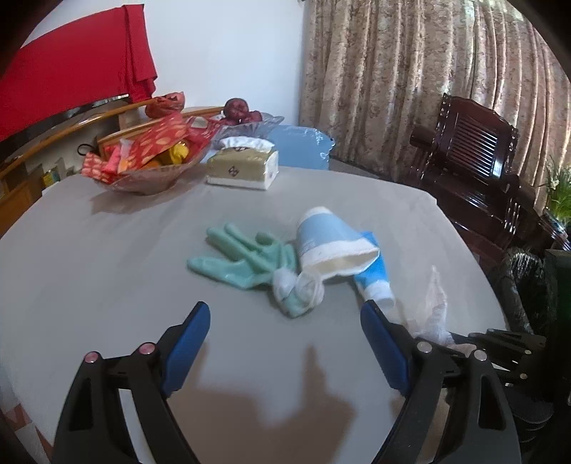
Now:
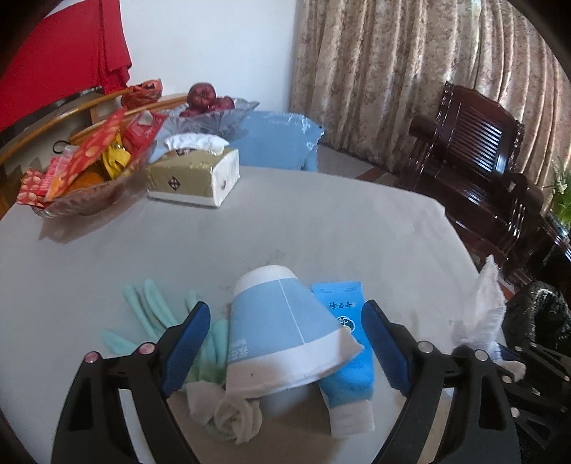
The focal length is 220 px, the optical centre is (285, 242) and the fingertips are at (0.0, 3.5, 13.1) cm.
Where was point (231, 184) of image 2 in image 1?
[274, 175]
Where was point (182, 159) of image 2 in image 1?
[240, 153]
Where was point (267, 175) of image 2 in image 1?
[298, 172]
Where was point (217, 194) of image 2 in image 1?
[266, 180]
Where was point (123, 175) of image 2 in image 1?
[191, 161]
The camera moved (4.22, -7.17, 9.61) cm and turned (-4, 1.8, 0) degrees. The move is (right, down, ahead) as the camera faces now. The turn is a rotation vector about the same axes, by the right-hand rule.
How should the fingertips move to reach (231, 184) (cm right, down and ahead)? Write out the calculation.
In image 1: (274, 175)
Lens distortion: small
With the camera's turn undone = (274, 175) rotated by (4, -1.8, 0) degrees = (267, 158)
Disparity in x = 267 − 231 = 36 px
Pixels from centre = 267 − 285 = -18 px
Depth = (focal length × move right − pixels from centre × move ahead) ÷ disparity = (220 × 4.22 − (-18) × 9.61) ÷ 36 = (928.4 − (-172.98)) ÷ 36 = 1101.38 ÷ 36 = 30.6 cm
Right of the camera ≈ -8.0 cm
Down from the camera ≈ -8.6 cm
Offset = (right, down, depth) − fingertips = (-8.0, -8.6, 30.6) − (0.0, 3.5, 13.1) = (-8.0, -12.1, 17.5) cm
Would the fingertips close on that exact spot? no
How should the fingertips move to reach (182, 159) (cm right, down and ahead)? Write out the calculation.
In image 1: (240, 153)
Lens distortion: too large to triangulate
Depth by eye ≈ 24.4 cm
Right of the camera ≈ -13.3 cm
Down from the camera ≈ -10.7 cm
Offset = (right, down, depth) − fingertips = (-13.3, -10.7, 24.4) − (0.0, 3.5, 13.1) = (-13.3, -14.2, 11.3) cm
Would the fingertips close on that exact spot? no
